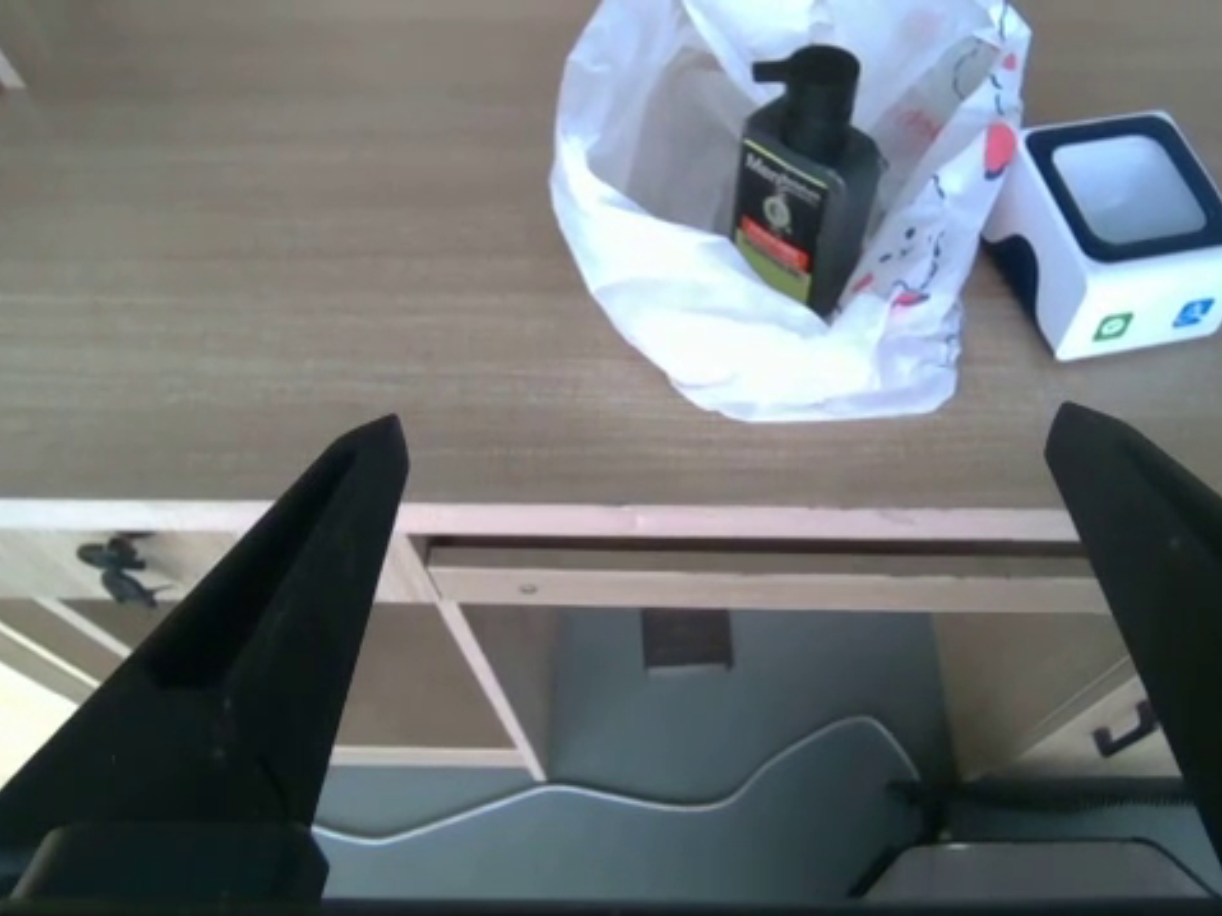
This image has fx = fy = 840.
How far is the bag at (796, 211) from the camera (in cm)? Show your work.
Physical size ≈ 21.2 cm
Opposite edges: (554, 211), (991, 211)
Size in pixels = 991 - 554 = 437 px
Distance from the camera = focal length * physical size / size in pixels = 840 * 21.2 / 437 = 40.8 cm
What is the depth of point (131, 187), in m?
0.500
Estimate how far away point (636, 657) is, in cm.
105.9
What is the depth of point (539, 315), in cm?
44.4
